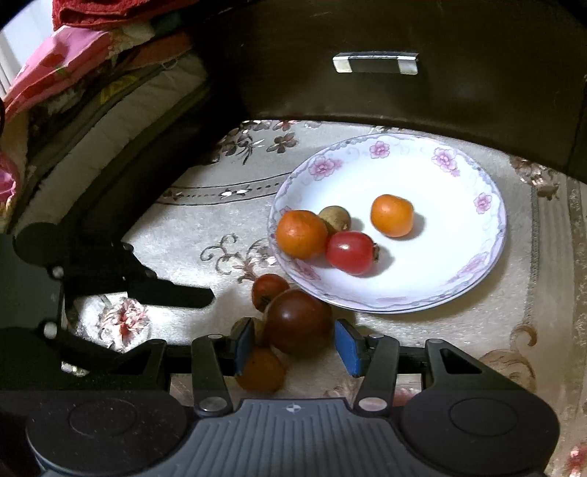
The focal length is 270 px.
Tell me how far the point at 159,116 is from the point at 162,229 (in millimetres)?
182

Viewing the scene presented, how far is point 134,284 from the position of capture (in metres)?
0.143

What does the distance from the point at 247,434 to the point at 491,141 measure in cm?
31.6

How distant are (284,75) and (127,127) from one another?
0.223 meters

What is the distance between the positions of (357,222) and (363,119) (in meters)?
0.164

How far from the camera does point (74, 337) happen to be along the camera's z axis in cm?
9.1

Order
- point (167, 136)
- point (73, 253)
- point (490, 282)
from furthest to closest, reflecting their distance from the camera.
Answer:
point (167, 136)
point (490, 282)
point (73, 253)

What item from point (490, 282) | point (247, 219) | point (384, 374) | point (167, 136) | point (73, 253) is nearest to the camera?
point (384, 374)

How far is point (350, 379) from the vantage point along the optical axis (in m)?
0.153

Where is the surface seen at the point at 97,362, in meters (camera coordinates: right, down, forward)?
(-0.088, 0.046, 0.090)

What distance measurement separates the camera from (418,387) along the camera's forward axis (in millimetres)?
135

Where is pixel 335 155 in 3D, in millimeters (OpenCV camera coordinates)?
(38, -97, 243)

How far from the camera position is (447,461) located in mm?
32

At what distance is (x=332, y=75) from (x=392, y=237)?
0.211m

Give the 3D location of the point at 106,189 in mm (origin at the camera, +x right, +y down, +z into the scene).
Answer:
(-255, -93, 292)

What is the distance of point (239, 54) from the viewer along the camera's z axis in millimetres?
292

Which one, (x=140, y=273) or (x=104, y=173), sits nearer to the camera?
(x=140, y=273)

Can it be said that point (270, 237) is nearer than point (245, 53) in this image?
Yes

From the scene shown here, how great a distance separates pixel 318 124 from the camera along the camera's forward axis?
32.2 centimetres

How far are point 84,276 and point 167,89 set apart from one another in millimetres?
333

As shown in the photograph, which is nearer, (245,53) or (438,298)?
(438,298)

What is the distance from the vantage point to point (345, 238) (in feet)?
0.574

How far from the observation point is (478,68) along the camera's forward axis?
0.162m
